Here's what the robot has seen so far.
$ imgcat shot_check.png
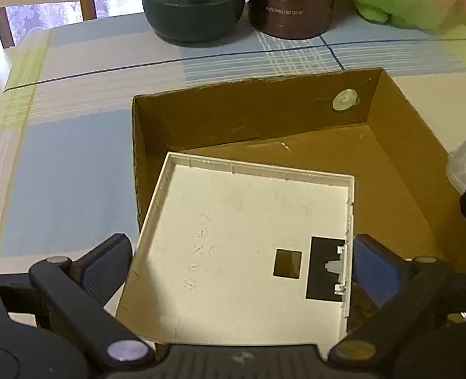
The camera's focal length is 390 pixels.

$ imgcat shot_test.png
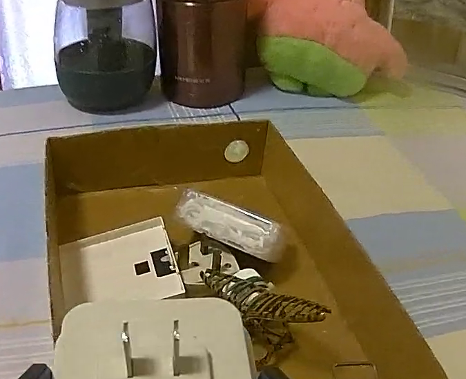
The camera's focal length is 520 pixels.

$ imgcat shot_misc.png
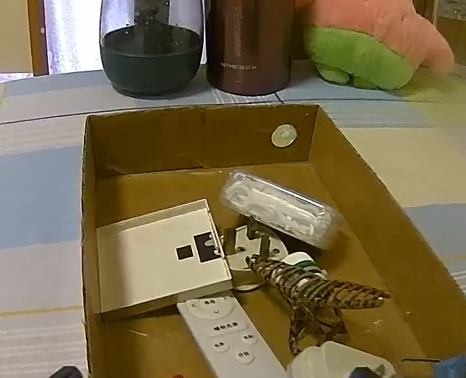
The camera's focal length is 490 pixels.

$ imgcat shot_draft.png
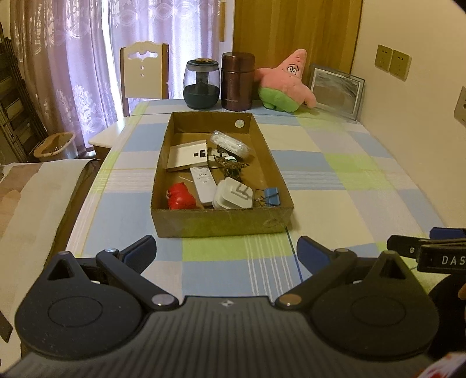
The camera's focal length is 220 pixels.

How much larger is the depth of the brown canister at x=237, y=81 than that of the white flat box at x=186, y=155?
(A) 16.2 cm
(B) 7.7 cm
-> A
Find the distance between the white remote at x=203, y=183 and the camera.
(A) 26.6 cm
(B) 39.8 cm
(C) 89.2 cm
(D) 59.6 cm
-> B
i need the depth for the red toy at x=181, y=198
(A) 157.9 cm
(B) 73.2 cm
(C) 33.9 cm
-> C
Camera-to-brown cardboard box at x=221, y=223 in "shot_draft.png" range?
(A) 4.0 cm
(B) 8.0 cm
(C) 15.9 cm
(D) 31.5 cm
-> D
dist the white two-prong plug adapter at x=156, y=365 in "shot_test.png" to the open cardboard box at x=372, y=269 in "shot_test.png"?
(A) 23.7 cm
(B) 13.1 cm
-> A
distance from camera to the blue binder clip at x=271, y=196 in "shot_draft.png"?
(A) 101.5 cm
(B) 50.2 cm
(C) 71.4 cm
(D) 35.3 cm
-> D
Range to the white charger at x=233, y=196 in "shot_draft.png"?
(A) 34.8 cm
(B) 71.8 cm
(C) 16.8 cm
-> A
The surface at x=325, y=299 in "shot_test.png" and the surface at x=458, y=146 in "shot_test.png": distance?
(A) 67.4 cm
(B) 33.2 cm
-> B
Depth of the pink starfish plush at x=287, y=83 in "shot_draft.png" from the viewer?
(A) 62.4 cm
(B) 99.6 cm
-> A
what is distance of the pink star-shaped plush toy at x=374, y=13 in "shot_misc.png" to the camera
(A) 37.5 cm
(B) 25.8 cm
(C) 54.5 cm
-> C
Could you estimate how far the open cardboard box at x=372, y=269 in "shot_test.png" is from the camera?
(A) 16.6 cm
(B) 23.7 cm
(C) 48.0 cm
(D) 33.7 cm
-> D
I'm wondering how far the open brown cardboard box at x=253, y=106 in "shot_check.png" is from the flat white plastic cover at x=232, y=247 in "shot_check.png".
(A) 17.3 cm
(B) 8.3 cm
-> A
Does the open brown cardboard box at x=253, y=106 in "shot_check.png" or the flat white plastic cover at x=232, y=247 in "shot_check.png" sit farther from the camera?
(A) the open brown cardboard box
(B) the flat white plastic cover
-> A
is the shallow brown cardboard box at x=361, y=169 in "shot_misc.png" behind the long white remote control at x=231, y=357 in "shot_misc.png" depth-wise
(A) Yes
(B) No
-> A
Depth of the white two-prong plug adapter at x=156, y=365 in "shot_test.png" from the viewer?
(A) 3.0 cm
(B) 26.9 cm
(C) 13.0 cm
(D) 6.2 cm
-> C
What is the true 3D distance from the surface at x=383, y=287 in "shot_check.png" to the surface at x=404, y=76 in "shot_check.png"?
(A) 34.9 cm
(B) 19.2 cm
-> A
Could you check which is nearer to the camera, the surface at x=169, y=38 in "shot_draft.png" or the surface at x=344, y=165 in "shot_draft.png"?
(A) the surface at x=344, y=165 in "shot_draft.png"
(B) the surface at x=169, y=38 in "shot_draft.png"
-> A
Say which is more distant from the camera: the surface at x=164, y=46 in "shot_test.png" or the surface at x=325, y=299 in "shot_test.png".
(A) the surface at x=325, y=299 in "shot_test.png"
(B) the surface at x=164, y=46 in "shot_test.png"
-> B
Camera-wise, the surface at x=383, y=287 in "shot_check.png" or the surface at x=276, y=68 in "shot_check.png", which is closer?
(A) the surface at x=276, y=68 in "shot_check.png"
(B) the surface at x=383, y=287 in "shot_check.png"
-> B
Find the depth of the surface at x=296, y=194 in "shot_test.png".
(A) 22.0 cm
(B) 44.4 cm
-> B
